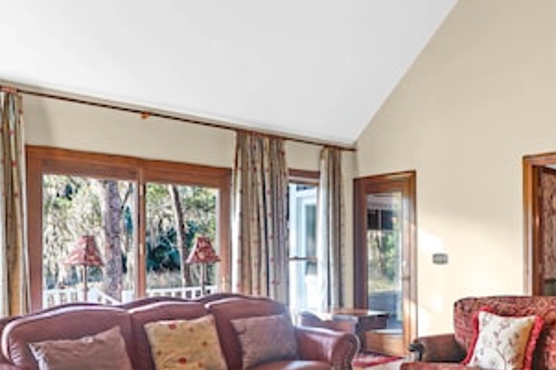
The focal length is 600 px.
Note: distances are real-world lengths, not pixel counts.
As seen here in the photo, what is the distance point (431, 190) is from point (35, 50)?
3788 millimetres

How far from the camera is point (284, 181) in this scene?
6.43 m

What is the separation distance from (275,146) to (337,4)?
1.68 m

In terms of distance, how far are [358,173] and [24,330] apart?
440cm

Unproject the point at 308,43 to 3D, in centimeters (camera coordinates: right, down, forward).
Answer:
(30, -128, 562)

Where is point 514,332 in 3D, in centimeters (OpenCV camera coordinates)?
(153, 95, 365)

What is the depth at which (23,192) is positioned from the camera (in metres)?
4.77

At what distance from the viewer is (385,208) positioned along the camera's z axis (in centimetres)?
688

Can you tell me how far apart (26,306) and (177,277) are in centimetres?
146

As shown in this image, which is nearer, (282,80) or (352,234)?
(282,80)

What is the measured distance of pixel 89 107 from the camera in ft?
17.7

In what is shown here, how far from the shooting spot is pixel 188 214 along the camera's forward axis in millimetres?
5993

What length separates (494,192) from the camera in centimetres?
560

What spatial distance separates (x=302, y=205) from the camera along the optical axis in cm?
707

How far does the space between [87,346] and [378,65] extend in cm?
406

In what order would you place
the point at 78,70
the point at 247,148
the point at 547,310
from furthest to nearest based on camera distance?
the point at 247,148 > the point at 78,70 > the point at 547,310

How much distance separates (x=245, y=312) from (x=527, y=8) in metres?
3.69

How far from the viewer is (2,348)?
3616 mm

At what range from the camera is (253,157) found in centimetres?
624

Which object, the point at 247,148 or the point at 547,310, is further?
the point at 247,148

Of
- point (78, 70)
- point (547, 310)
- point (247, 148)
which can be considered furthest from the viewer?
point (247, 148)

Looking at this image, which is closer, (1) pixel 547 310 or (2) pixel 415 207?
(1) pixel 547 310

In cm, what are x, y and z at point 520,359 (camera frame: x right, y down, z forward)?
(154, 111, 357)
